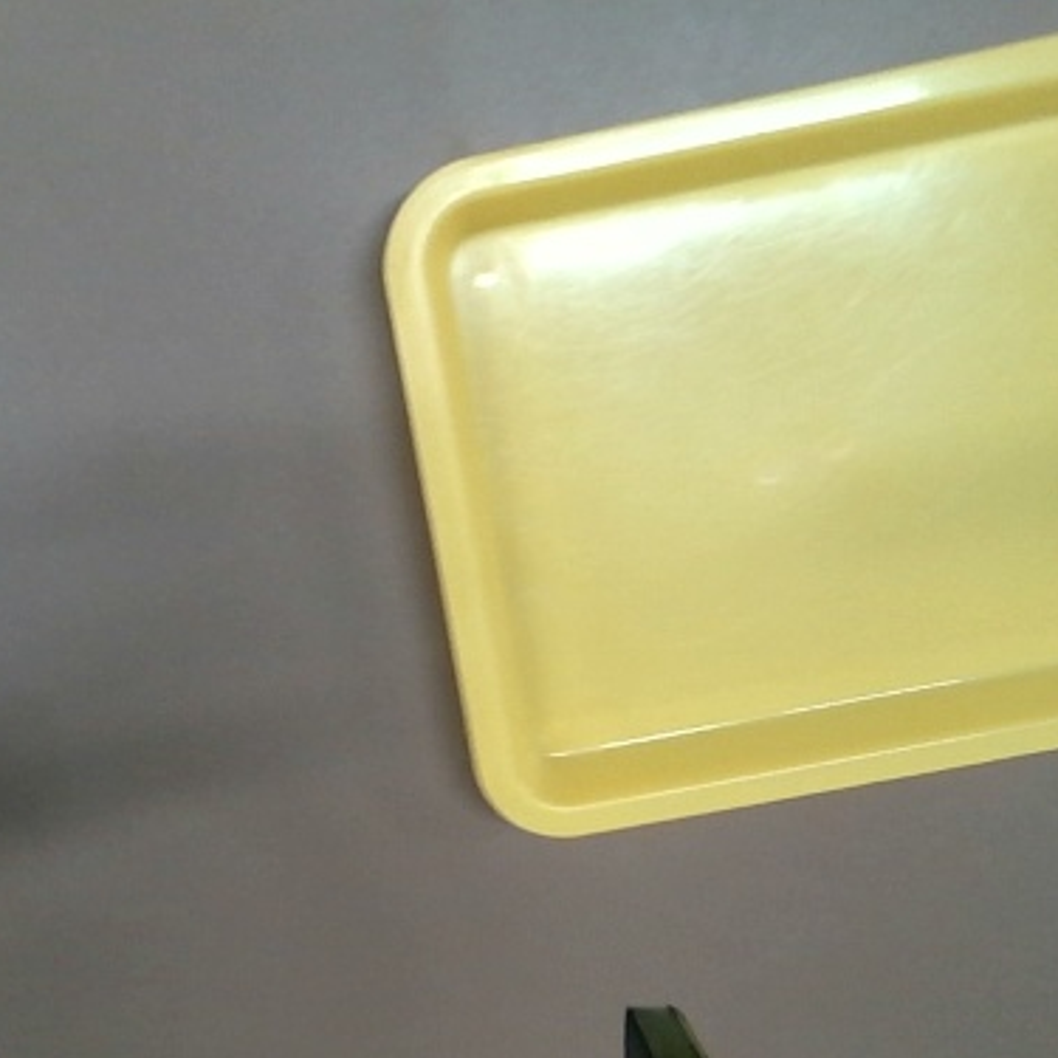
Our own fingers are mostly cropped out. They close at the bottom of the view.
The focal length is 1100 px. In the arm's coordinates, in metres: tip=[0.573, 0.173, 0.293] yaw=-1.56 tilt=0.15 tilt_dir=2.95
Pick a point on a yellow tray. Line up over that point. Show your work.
Yellow tray: pixel (842, 410)
Spot straight below the gripper: (362, 593)
Offset right in the image ≈ 0.190 m
Offset up in the image ≈ 0.071 m
Image right, in the arm's axes = (cos(yaw), sin(yaw)) = (cos(-1.56), sin(-1.56)) = (0.011, -1.000)
Image up, in the arm's axes = (-sin(yaw), cos(yaw)) = (1.000, 0.011)
Move = offset right × image right + offset up × image up = 0.190 × (0.011, -1.000) + 0.071 × (1.000, 0.011) = (0.073, -0.189) m
Goal = tip + move = (0.573, 0.173) + (0.073, -0.189) = (0.646, -0.016) m
Length of the move = √(0.073² + (-0.189)²) = 0.203 m
Lined up to begin with (within 0.02 m)? 0.203 ≥ 0.02, so no
